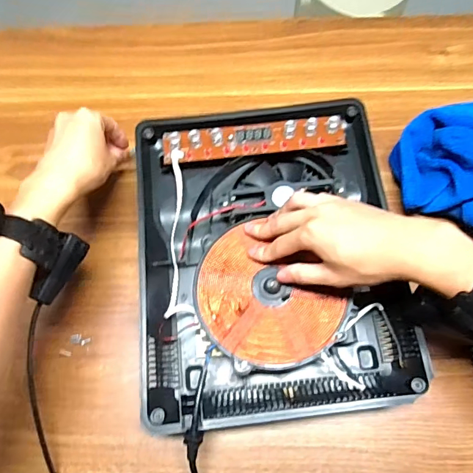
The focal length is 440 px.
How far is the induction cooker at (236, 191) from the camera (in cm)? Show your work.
Endpoints: (284, 106), (284, 420)
True size ~ 34.4 cm
Size in the image = 420 - 106 = 314 px
Distance = focal length * true size / size in the image = 440 * 34.4 / 314 = 48.2 cm
